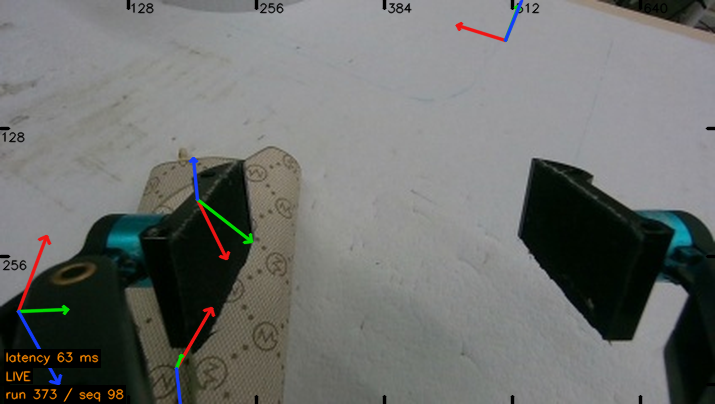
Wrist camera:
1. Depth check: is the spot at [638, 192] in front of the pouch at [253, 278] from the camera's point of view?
no
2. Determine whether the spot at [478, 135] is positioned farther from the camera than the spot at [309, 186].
yes
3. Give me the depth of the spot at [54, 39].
approximately 23.7 cm
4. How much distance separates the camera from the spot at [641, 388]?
approximately 12.8 cm
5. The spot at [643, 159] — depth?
approximately 19.5 cm
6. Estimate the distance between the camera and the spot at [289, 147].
approximately 18.8 cm
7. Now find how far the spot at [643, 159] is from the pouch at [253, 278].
approximately 20.8 cm
